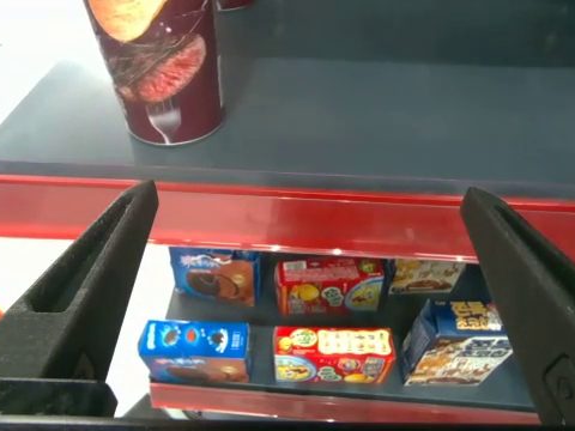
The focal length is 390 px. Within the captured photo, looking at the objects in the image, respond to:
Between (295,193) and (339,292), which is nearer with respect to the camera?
(295,193)

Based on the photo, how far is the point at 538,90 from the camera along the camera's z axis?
0.279 meters

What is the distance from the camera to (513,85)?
282 mm

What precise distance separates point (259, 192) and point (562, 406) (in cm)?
15.8

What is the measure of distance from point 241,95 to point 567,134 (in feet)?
0.683

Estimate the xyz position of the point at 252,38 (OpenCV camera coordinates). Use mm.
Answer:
(-29, -144, 319)

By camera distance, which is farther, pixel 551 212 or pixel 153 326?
pixel 153 326

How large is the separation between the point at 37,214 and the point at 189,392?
317 millimetres

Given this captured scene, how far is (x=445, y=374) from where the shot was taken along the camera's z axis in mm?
443

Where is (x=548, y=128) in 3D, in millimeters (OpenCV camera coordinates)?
(164, -55, 250)

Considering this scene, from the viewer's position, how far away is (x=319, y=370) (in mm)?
445

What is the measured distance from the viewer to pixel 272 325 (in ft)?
1.676

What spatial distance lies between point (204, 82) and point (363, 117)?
0.102m

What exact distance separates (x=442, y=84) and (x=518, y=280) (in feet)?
0.725

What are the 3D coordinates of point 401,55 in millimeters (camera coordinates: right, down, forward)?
(89, -124, 307)

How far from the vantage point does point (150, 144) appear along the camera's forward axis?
229 millimetres

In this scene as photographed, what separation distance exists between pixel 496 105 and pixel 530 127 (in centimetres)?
2.7

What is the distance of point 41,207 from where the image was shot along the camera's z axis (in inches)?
8.67

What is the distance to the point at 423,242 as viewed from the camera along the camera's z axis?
22.2cm

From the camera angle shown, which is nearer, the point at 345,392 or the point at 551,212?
the point at 551,212

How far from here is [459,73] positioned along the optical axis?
0.291m
